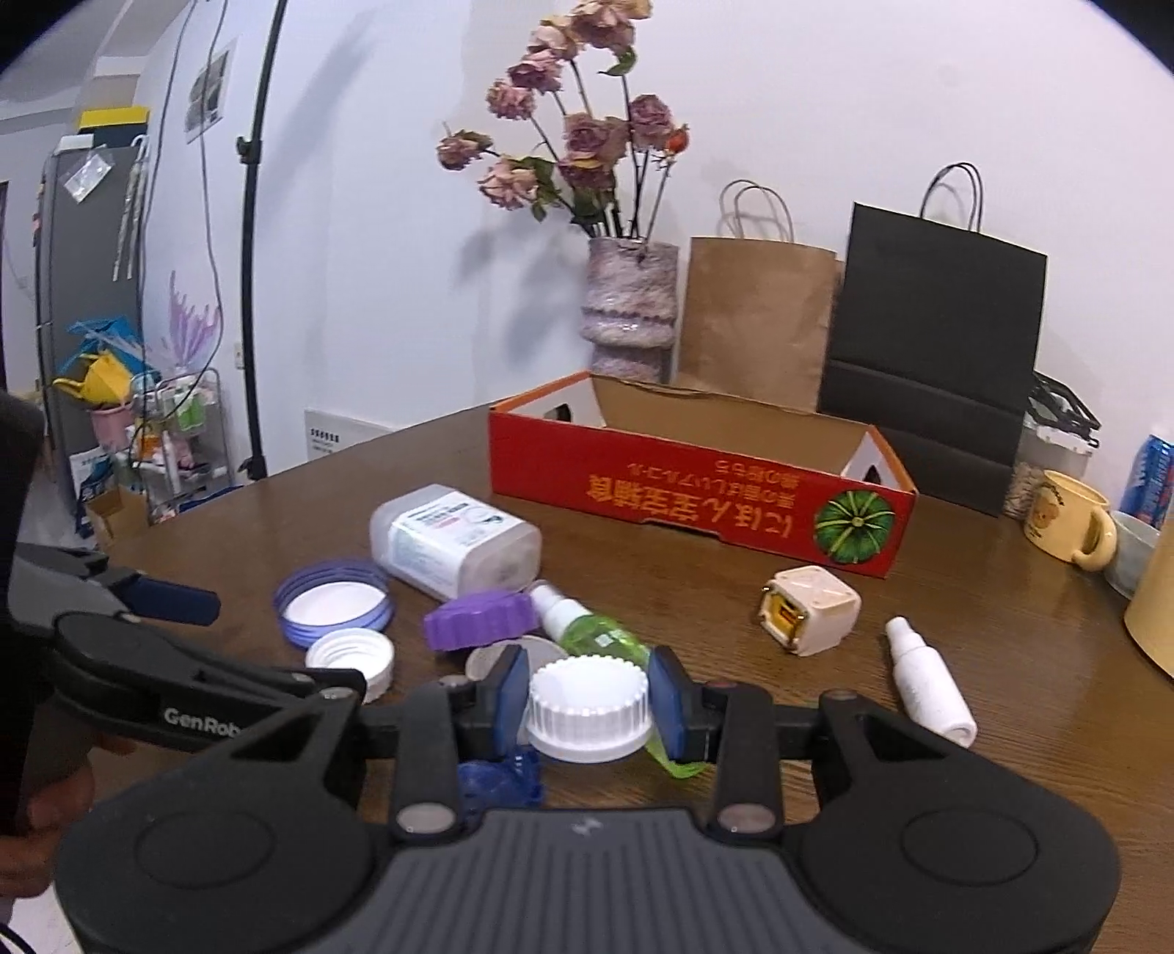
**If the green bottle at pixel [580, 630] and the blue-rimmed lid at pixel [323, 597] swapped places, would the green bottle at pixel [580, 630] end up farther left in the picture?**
Yes.

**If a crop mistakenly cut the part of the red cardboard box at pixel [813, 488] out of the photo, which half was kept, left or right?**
Left.

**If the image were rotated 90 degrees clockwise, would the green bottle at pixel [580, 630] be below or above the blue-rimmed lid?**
Below.

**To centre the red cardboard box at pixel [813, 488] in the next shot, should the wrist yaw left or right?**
Right.

